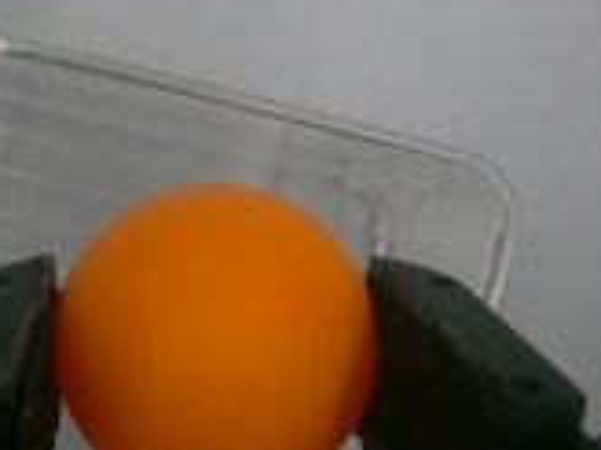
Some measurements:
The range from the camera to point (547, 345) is 20.8 cm.
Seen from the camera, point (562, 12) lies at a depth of 20.3 cm.
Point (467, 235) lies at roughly 20.5 cm from the camera.
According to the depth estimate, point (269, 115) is 19.9 cm from the camera.
